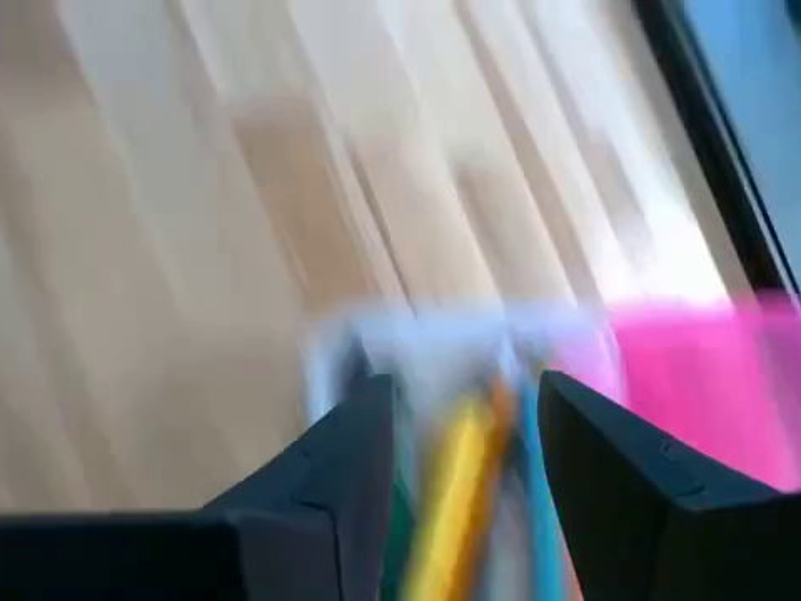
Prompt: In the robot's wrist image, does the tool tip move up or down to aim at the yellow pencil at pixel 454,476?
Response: down

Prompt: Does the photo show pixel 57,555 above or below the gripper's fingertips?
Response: below

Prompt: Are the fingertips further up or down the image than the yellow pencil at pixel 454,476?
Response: up

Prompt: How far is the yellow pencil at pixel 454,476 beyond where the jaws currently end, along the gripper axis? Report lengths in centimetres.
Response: 7.6

